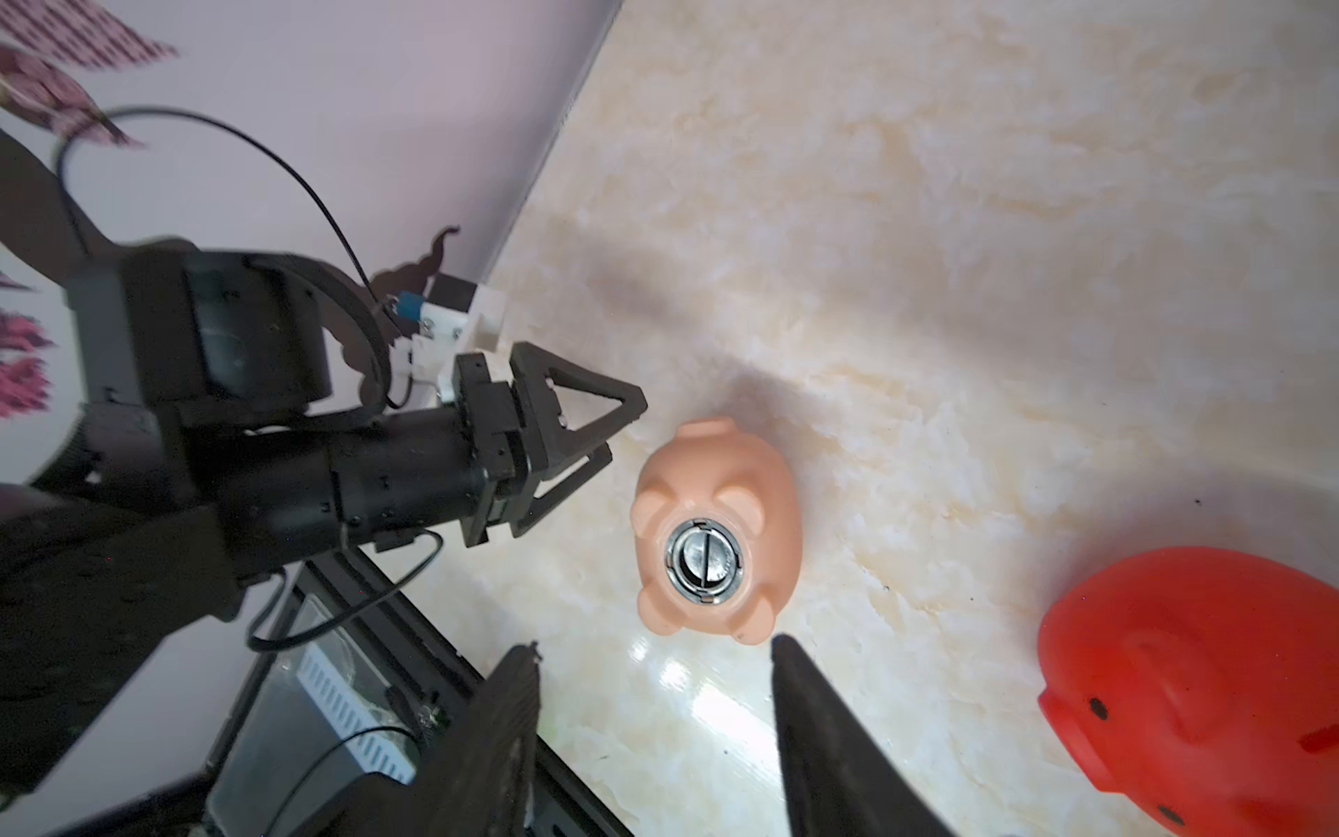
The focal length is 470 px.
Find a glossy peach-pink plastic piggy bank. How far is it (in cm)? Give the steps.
Position in the image: (718, 501)
Edges: (636, 538), (801, 525)
Size in the image = √((801 − 636)² + (538 − 525)²) = 166 px
Actual size ≈ 9.4 cm
Depth = focal length × actual size ÷ size in the image = 470 × 9.4 ÷ 166 = 26.6 cm
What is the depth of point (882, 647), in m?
0.30
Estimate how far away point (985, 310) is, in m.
0.32
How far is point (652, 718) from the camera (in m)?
0.34
